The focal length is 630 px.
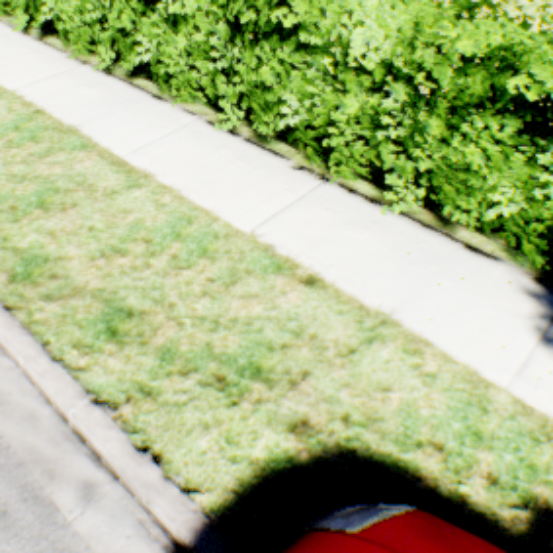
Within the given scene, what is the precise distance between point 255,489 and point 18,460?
1454 millimetres

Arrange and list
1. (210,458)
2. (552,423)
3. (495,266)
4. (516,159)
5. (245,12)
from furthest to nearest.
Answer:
(245,12) > (495,266) > (516,159) > (552,423) > (210,458)

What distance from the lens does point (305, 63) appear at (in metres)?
5.88

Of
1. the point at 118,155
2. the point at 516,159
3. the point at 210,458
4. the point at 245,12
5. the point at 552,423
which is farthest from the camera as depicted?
the point at 118,155

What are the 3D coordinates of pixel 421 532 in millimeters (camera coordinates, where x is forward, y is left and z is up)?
(2886, -554, -984)

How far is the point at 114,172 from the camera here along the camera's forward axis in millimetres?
6035

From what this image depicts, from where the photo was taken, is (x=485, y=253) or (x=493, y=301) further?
(x=485, y=253)

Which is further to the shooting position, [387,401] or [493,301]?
[493,301]

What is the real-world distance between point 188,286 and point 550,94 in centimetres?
296

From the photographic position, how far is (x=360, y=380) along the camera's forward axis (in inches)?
176

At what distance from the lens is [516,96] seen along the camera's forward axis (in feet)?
15.3

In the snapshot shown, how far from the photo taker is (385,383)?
446 cm

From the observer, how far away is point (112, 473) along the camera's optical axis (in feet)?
13.1

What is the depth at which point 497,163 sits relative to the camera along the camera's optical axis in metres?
5.02

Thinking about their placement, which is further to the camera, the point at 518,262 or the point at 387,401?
the point at 518,262

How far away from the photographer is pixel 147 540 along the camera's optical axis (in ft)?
12.3

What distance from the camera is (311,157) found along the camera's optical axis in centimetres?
618

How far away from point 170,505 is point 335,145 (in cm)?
339

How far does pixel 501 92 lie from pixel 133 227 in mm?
3143

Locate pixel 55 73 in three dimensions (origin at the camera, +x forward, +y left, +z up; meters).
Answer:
(7.63, 2.91, 2.66)

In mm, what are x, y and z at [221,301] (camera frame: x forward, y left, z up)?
(4883, 435, -164)

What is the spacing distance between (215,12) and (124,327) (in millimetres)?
3656

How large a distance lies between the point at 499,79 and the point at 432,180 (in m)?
1.02
